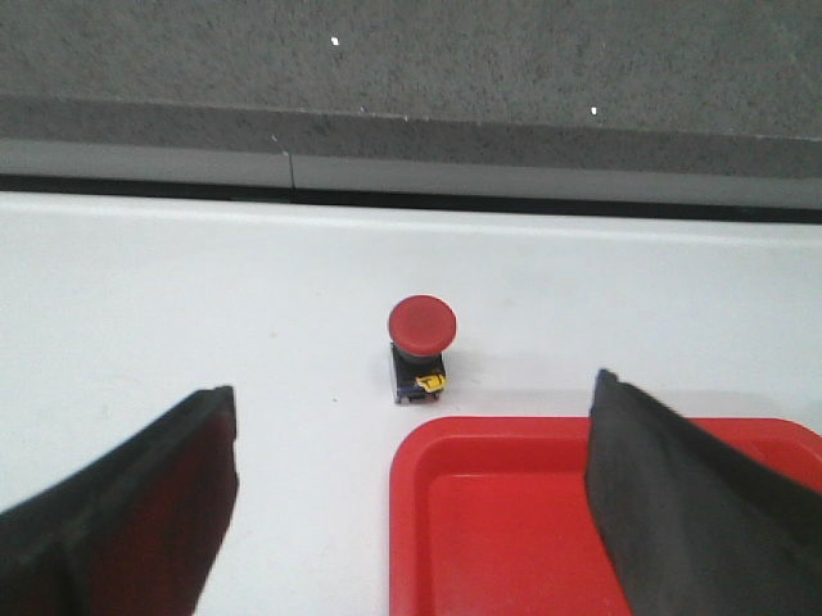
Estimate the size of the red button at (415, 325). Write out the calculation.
Real size ~ 3.7 cm
Opposite edges: (389, 325), (455, 325)
Size in pixels = 455 - 389 = 66 px
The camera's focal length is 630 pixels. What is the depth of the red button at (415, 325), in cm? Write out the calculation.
Depth = focal length * real size / size in pixels = 630 * 3.7 / 66 = 35.3 cm
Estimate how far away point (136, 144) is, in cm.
43.3
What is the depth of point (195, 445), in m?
0.10
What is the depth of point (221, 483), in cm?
10.7
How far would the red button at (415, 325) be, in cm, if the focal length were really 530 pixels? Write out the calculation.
Depth = focal length * real size / size in pixels = 530 * 3.7 / 66 = 29.7 cm
